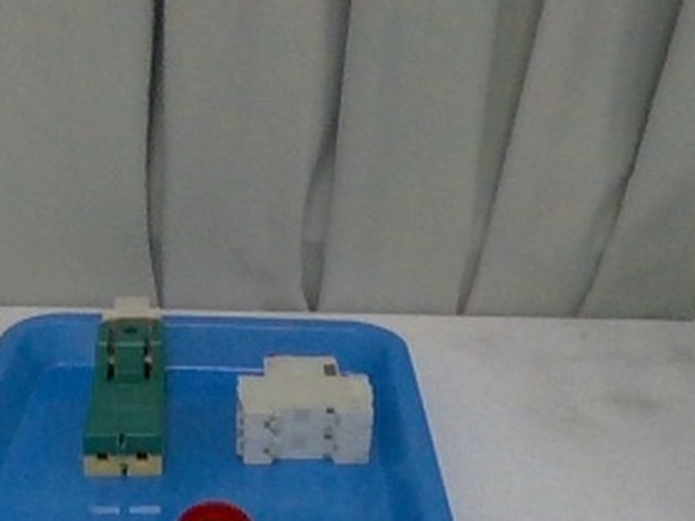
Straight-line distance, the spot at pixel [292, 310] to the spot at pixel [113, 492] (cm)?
Around 24.2cm.
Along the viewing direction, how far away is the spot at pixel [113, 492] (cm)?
The depth is 53.1cm.
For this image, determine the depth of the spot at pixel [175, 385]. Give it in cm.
Estimated at 64.5cm.
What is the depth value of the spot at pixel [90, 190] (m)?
The depth is 0.677m.
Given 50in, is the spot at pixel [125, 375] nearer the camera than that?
Yes.
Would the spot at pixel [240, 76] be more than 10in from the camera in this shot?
Yes.
